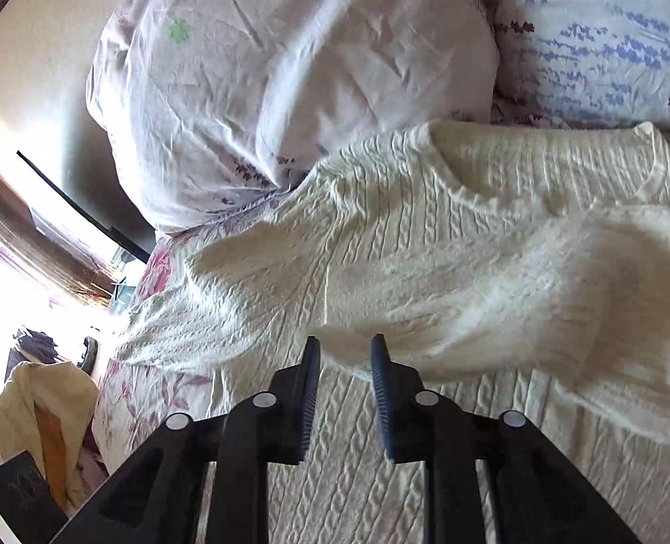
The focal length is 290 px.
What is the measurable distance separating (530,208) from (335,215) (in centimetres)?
14.8

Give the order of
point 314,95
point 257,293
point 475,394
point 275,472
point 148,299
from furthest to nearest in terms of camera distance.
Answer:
point 148,299 → point 257,293 → point 314,95 → point 275,472 → point 475,394

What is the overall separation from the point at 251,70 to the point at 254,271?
0.171 meters

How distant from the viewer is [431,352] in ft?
0.440

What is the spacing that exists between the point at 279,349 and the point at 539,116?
279mm

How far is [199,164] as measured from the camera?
0.283m

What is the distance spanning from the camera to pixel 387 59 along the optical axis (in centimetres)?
16.0

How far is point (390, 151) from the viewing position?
0.205m

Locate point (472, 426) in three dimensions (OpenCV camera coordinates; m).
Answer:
(0.035, 0.040, 0.061)

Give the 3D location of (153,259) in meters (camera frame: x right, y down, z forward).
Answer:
(-0.323, -0.023, 0.441)

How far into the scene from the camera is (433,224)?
0.178m

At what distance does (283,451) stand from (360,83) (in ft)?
0.712

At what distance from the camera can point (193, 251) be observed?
13.87 inches

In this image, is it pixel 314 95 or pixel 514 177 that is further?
pixel 314 95

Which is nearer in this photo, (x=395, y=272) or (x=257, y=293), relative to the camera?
(x=395, y=272)

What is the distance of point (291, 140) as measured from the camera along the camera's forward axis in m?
0.237

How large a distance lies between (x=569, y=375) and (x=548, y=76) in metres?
0.210

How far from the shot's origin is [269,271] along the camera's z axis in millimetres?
238

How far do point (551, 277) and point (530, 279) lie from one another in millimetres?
12

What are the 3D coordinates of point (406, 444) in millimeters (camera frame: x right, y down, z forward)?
(17, 42, 60)

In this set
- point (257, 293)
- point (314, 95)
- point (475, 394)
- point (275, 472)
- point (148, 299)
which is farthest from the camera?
point (148, 299)

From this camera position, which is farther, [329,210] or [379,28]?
[329,210]

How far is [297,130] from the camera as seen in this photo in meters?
0.226
